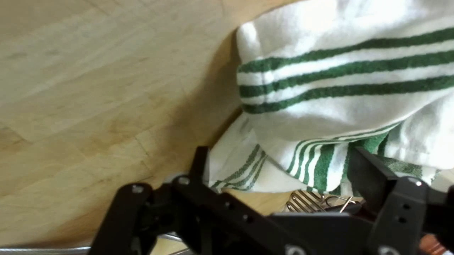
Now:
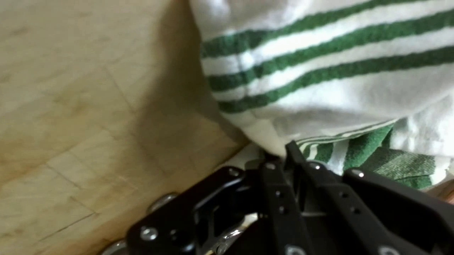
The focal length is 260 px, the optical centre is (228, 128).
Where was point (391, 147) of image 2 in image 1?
[385, 155]
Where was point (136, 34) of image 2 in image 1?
[200, 60]
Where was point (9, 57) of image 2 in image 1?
[134, 72]
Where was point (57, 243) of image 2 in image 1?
hidden
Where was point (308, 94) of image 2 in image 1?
[308, 105]
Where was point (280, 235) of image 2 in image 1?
on the gripper
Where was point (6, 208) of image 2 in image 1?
[107, 162]
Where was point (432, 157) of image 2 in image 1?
[420, 167]
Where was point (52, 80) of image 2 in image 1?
[151, 85]
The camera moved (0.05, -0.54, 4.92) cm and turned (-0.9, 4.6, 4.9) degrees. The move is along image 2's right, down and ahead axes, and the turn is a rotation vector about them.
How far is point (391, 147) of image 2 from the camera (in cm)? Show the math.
Match in image 1: (385, 155)
Lens distortion: small
Without the rotation = (385, 155) rotated by (0.9, -4.6, -4.9) degrees = (359, 138)
Shift in x = 359 − 391 = -32 px
Pixels from centre = 359 − 228 = 131 px
Depth = (focal length × move right − pixels from centre × move ahead) ÷ shift = (260 × 0.05 − 131 × 4.92) ÷ (-32) = (13 − 644.52) ÷ (-32) = -631.52 ÷ (-32) = 19.7 cm
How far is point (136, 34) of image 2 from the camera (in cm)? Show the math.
Match in image 1: (200, 60)
Lens distortion: small
Without the rotation = (200, 60) rotated by (0.9, -4.6, -4.9) degrees = (172, 58)
Shift in x = 172 − 136 = 36 px
Pixels from centre = 172 − 228 = -56 px
Depth = (focal length × move right − pixels from centre × move ahead) ÷ shift = (260 × 0.05 − (-56) × 4.92) ÷ 36 = (13 − (-275.52)) ÷ 36 = 288.52 ÷ 36 = 8.0 cm
